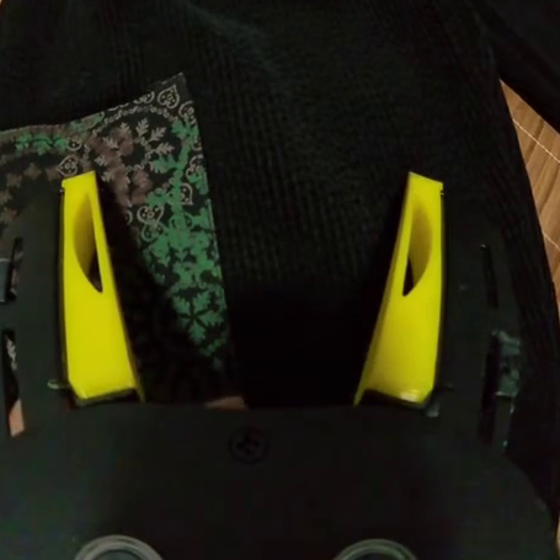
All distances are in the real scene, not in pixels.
I'm wondering how far pixel <14, 14> is from pixel <508, 20>. No need to be exact. Tell me briefly.
That's roughly 48 cm.
What depth does the camera see pixel <539, 107> at? No need to be exact. Tell me briefly.
It's about 23 cm away.
what is distance of pixel <501, 142> to the camera
No need to be exact. Tell me briefly.
I'd say 22 cm.
Camera-wise, pixel <559, 192> or pixel <64, 92>, which is closer? Tell me briefly.
The closer one is pixel <64, 92>.
How far does the camera sit from pixel <351, 9>? No need to be exact. Tell me briefly.
Depth: 21 cm.
Estimate the real-world distance between pixel <559, 192> and pixel <64, 92>. No need to be exact. Tell me briefly.
40 cm
which is deeper pixel <508, 20> or pixel <14, 14>
Tell me briefly.
Pixel <508, 20> is the farther one.
